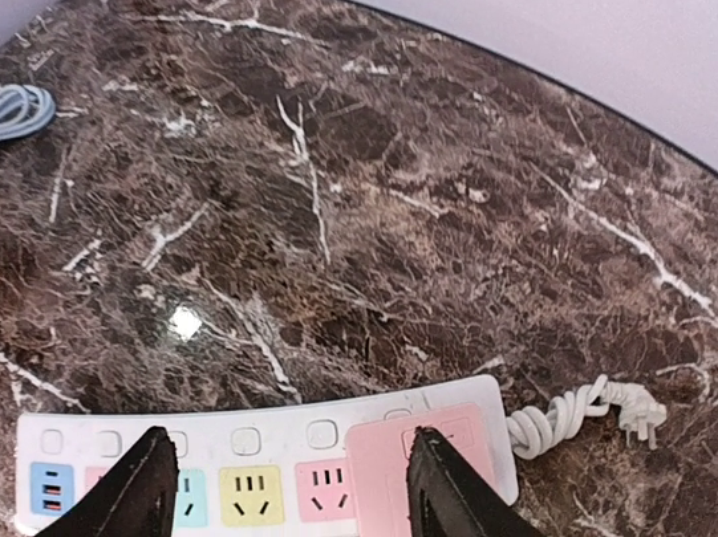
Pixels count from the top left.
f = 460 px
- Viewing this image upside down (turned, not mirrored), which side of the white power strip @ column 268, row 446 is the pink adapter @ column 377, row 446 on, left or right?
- Left.
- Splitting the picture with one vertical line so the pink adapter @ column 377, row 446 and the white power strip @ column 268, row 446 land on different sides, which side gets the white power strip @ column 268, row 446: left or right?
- Left.
